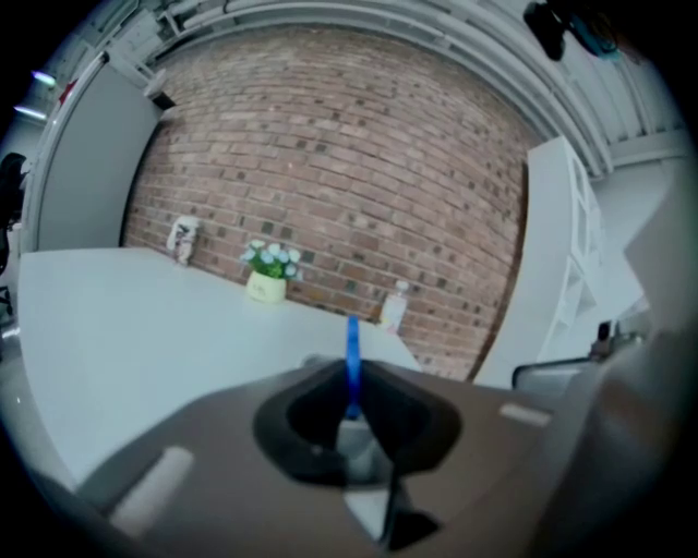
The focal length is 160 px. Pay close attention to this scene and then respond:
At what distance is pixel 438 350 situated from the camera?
66.2 cm

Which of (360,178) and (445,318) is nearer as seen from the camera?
(360,178)

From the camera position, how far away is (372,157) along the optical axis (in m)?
0.534

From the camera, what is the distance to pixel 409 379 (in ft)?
0.223

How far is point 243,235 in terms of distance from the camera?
536 mm

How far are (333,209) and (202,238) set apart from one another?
543 mm

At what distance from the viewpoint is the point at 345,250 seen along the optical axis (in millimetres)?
573

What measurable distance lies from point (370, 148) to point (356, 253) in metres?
0.413

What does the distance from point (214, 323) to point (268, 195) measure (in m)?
0.469

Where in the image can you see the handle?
[352,366]

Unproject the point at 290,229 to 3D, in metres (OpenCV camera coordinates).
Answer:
(-0.212, -0.175, 0.548)

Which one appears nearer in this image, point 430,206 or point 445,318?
point 430,206

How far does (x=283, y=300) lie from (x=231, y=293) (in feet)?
0.537

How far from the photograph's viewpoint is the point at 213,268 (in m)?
0.540

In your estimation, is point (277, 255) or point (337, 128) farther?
point (337, 128)

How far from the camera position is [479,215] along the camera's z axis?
1.956 feet

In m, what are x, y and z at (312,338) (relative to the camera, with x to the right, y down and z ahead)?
(-0.090, 0.140, 0.368)

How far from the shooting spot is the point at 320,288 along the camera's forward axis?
583mm
